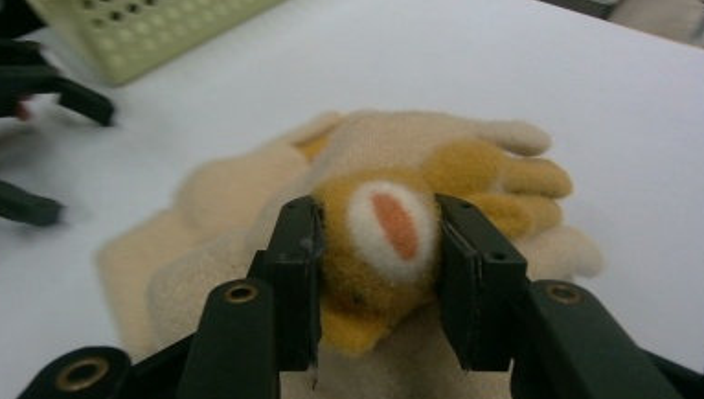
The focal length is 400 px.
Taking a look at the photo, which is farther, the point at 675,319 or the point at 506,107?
the point at 506,107

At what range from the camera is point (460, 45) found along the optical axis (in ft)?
1.126

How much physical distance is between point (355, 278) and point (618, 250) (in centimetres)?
19.3

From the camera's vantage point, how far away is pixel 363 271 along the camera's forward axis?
85mm

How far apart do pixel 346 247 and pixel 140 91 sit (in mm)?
320

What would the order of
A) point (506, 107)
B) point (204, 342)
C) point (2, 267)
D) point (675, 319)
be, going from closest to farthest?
point (204, 342) → point (675, 319) → point (2, 267) → point (506, 107)

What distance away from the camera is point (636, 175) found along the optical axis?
246 millimetres

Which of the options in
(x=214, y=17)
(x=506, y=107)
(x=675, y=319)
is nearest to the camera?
(x=675, y=319)

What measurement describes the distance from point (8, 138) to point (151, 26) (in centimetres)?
14.3

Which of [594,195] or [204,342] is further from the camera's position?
[594,195]

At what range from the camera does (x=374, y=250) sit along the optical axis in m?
0.085

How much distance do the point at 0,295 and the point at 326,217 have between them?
24.1 cm

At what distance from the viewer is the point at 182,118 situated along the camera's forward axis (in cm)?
30.8

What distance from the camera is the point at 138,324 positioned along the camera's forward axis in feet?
0.675

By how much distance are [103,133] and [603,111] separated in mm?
368

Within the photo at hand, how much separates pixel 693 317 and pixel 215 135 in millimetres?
301

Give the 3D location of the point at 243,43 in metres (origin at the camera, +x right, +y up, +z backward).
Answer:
(-0.100, 0.144, -0.367)

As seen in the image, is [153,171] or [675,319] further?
[153,171]

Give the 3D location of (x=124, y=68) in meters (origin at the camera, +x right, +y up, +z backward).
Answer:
(-0.192, 0.110, -0.330)

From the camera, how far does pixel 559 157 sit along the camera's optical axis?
25.9 cm

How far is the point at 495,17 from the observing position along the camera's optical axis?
36.7 centimetres

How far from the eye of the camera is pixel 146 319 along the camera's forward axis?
207 mm

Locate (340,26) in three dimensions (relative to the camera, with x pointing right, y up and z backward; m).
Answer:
(-0.011, 0.161, -0.374)
